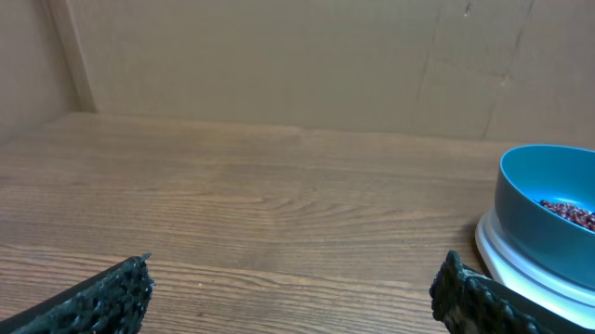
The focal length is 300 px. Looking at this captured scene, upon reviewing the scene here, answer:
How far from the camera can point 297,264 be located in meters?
0.303

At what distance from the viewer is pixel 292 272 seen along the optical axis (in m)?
0.295

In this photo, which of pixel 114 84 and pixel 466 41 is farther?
pixel 114 84

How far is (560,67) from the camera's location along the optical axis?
52.1cm

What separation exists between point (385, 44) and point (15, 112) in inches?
26.20

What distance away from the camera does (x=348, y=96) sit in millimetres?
578

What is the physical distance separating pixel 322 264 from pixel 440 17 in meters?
0.452

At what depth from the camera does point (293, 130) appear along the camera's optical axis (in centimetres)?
58.8

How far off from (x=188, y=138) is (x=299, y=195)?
0.261 metres

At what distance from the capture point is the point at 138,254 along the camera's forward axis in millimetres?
307

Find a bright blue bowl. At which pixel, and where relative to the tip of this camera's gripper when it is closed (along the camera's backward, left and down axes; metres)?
[550, 213], offset (-0.133, -0.194, 0.002)

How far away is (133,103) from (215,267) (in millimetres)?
478

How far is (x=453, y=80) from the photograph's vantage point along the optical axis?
546 mm

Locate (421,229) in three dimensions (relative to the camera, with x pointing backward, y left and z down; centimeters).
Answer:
(-35.5, -14.5, 7.3)

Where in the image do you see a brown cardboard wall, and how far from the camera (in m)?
(278, 64), 0.559 m

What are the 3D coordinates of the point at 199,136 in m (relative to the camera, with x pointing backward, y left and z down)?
(-0.550, 0.181, -0.057)

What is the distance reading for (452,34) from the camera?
0.510m

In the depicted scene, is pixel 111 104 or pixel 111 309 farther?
pixel 111 104
